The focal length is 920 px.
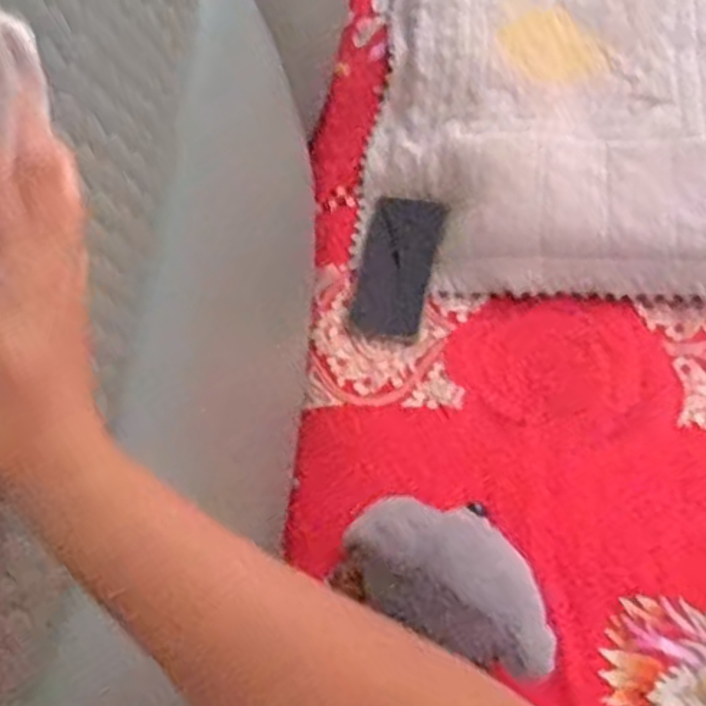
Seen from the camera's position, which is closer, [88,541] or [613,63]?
[88,541]

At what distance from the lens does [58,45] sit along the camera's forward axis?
1.385ft

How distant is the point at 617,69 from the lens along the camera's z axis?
103.6 centimetres

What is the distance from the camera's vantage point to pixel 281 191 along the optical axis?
0.884m

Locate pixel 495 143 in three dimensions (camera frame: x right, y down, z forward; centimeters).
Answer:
(14.1, -21.2, 97.0)

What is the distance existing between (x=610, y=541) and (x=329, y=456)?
0.255 meters

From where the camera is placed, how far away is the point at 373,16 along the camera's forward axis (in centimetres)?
111.5

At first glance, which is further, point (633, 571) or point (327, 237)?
point (327, 237)

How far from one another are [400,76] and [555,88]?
16.3 cm

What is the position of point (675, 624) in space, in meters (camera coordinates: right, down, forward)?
(0.266, 0.228, 0.799)

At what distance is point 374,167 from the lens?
39.14 inches

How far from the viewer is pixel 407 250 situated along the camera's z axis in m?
0.951

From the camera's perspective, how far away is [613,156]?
952 millimetres

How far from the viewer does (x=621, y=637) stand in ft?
2.614

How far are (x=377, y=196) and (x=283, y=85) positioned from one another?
0.167 meters

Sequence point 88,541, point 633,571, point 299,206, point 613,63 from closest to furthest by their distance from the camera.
point 88,541, point 633,571, point 299,206, point 613,63

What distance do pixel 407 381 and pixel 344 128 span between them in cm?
31.0

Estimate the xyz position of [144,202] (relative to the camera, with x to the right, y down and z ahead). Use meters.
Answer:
(-0.119, -0.086, 0.519)

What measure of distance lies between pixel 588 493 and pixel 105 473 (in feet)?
1.980

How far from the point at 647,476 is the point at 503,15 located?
53.1cm

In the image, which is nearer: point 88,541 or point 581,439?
point 88,541

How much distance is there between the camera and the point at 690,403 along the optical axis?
88.9 cm

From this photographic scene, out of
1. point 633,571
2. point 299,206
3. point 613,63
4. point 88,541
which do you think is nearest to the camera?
point 88,541
